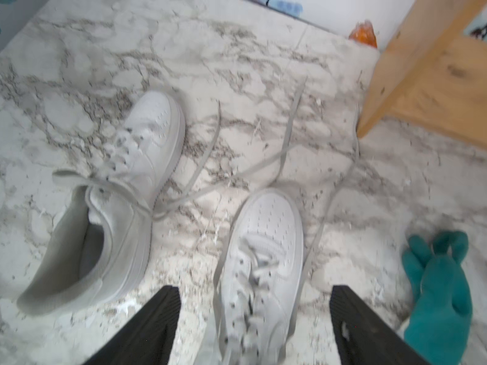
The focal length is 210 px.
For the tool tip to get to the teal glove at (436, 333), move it 21.2 centimetres to the right, 16.0 centimetres down and 7.7 centimetres forward.
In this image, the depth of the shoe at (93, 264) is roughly 22.0 centimetres.
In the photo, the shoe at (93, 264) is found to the left of the gripper.
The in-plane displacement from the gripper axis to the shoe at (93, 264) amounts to 16.8 centimetres to the left and 8.4 centimetres down.
